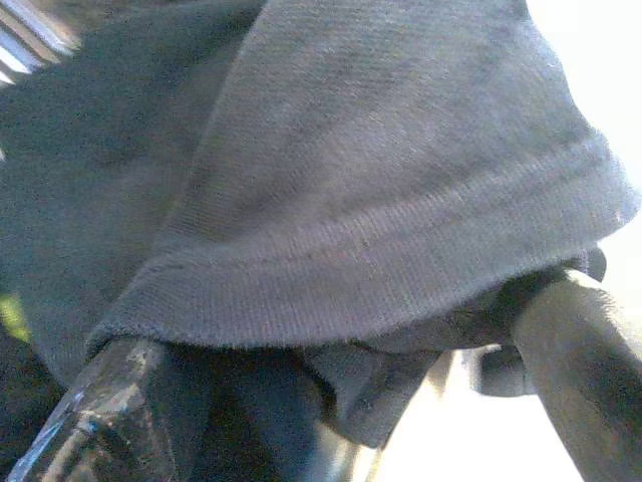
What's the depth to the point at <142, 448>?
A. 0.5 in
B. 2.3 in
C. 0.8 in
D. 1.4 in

B

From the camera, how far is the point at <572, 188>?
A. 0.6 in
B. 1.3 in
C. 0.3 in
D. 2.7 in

D

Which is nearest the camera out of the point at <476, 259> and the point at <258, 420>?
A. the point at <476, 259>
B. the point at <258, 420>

A

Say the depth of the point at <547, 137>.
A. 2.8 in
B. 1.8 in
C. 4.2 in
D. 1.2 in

A

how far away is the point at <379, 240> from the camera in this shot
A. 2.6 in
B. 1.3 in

A

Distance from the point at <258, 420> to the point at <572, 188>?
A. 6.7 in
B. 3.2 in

B

